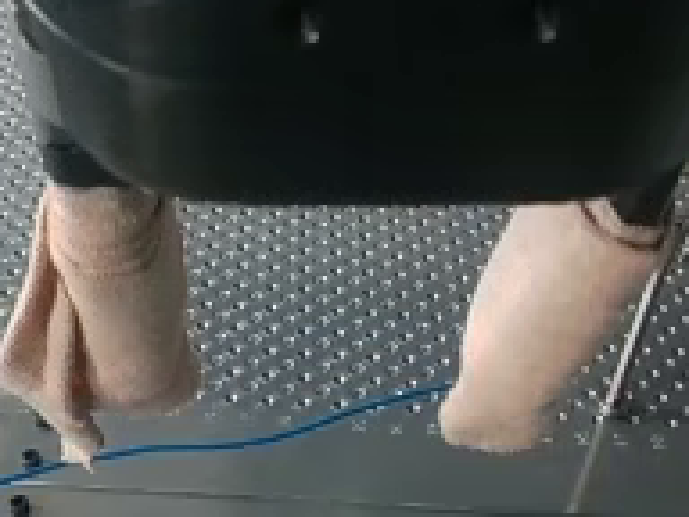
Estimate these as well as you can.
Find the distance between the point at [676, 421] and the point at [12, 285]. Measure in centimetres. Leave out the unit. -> 39.0
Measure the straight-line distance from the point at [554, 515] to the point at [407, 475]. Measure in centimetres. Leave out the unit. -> 7.4
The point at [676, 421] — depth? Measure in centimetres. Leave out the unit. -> 60.7
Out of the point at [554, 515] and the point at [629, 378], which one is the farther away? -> point at [629, 378]
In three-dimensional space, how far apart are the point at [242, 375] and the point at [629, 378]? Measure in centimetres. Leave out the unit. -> 22.0
